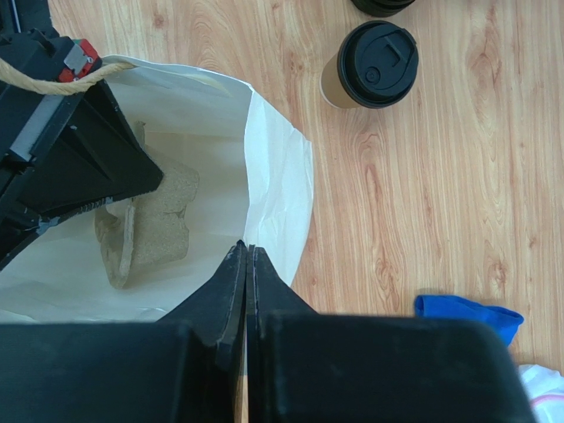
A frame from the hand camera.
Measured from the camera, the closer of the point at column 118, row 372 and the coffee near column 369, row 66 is the point at column 118, row 372.
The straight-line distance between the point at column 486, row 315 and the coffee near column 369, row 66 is 39 centimetres.
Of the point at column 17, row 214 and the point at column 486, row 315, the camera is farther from the point at column 486, row 315.
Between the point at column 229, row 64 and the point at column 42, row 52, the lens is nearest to the point at column 42, row 52.
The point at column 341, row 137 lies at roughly 50 centimetres from the camera.
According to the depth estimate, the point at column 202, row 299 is 9 centimetres from the camera.
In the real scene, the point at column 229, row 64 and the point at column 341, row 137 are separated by 17 centimetres, point to point.
